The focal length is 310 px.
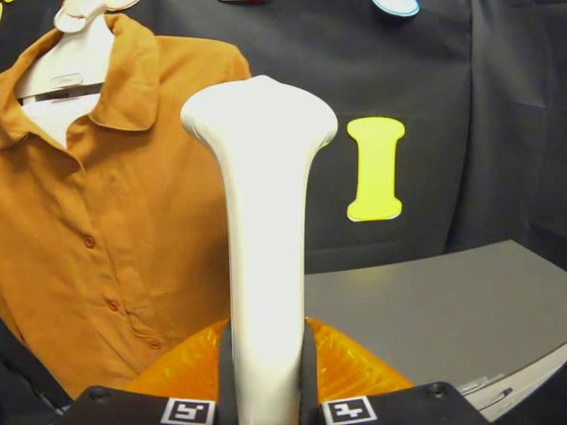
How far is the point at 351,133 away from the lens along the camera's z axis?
2.417 ft

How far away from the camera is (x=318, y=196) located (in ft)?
2.549

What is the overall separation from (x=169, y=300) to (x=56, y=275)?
14.6 cm

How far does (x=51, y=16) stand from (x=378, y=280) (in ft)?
3.321

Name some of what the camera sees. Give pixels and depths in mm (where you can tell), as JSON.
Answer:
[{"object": "white hanger", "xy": [73, 60]}, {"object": "white garment steamer", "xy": [263, 214], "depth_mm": 122}, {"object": "grey table", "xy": [455, 301], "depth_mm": 369}, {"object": "pale side panel", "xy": [540, 376]}, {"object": "orange-brown button-up shirt", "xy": [91, 214], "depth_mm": 289}]

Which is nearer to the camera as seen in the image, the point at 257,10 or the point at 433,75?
the point at 257,10

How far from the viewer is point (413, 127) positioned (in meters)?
0.760

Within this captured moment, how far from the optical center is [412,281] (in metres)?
0.429

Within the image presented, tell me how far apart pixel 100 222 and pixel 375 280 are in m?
0.376

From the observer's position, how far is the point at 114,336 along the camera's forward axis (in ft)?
1.066

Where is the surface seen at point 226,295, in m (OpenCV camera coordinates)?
(-0.061, 0.105, 0.330)

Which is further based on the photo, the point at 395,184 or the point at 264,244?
the point at 395,184

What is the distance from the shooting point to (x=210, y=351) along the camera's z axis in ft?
0.357

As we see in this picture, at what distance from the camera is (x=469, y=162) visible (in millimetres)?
826

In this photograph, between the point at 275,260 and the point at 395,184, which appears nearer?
the point at 275,260

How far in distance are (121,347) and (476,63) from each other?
111.8cm

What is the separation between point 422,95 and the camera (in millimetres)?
731

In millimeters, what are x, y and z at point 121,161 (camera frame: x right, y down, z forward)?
(-164, -57, 283)
